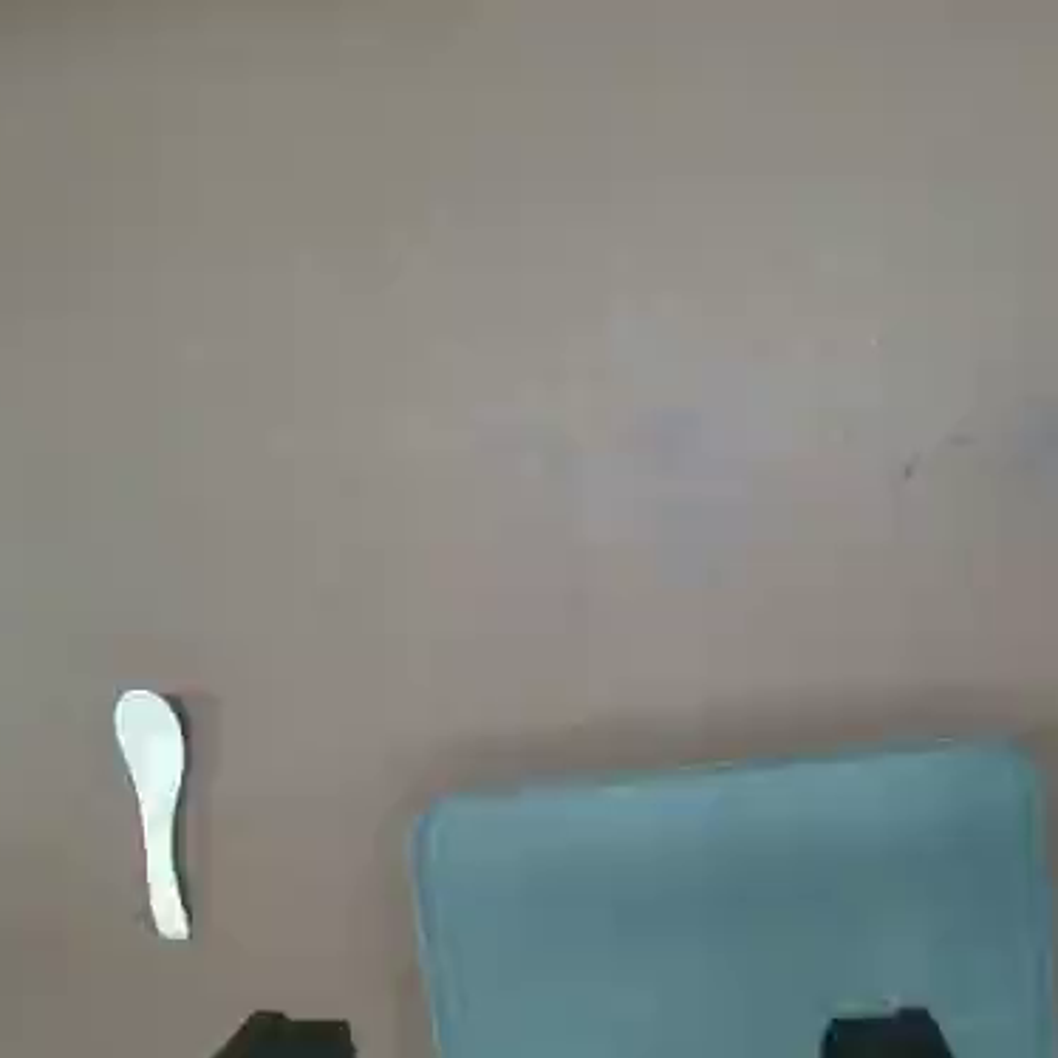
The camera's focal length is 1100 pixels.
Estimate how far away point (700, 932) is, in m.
0.62
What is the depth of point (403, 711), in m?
0.61
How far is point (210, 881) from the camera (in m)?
0.63
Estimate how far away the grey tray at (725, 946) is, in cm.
62.6
